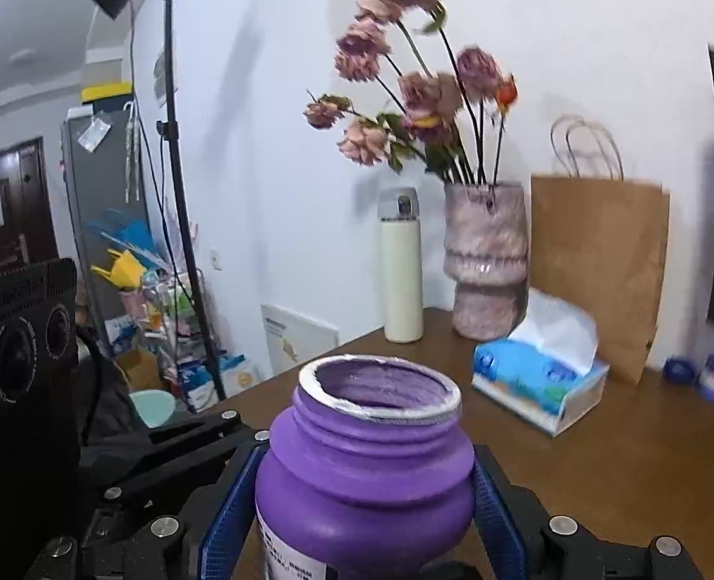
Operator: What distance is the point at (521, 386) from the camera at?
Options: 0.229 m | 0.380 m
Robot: 0.380 m
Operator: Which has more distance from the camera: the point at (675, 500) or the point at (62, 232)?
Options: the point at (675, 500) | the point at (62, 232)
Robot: the point at (62, 232)
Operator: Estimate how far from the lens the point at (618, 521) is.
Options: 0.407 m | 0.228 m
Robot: 0.228 m
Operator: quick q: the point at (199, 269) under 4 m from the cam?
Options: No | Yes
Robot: Yes
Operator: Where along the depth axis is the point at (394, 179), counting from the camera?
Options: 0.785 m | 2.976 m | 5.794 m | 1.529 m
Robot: 0.785 m
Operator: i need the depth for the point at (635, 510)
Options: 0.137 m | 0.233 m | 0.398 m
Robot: 0.233 m
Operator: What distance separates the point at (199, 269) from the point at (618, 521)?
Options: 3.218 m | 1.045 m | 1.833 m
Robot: 1.833 m
